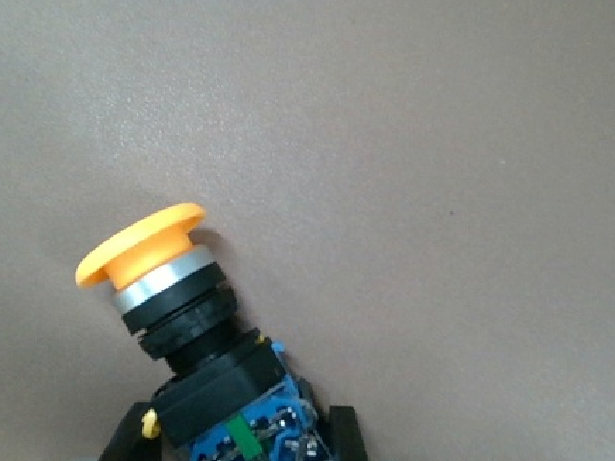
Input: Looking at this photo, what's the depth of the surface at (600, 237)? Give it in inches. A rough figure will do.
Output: around 7 inches
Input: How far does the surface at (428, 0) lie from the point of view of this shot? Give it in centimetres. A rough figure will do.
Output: around 18 centimetres
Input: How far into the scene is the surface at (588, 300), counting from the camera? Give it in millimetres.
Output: around 169 millimetres
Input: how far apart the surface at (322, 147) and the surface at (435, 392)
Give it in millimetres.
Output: around 82 millimetres
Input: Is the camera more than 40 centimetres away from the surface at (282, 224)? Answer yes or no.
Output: no
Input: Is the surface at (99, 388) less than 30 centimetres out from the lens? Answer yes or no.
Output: yes
